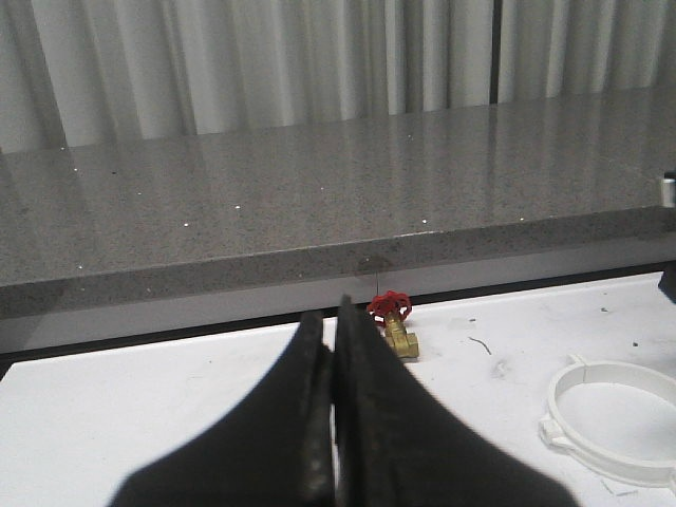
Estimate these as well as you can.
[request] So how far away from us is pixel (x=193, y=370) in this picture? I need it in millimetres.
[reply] 549mm
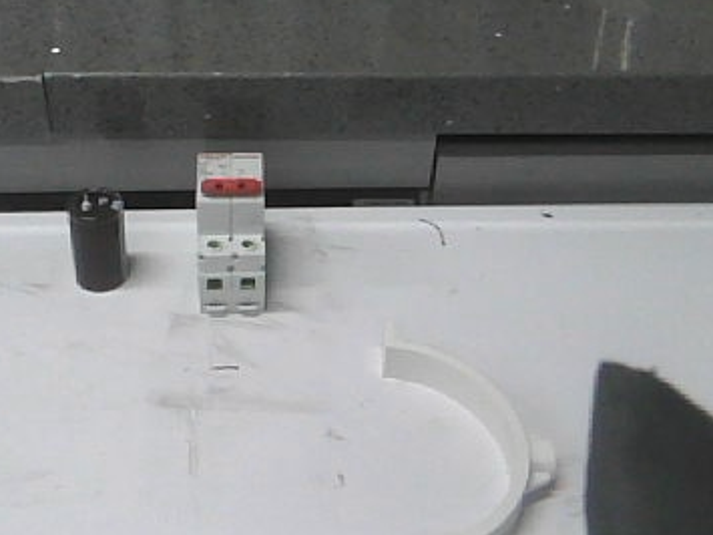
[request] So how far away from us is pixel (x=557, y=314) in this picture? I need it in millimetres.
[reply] 551mm
